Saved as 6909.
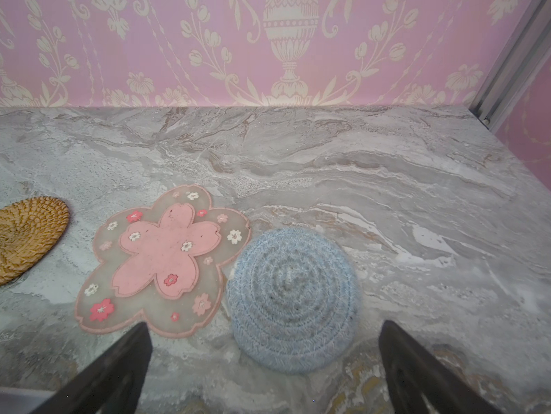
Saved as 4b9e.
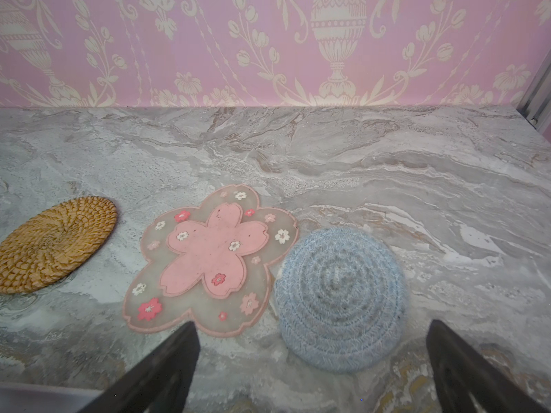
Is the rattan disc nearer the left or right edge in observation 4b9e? left
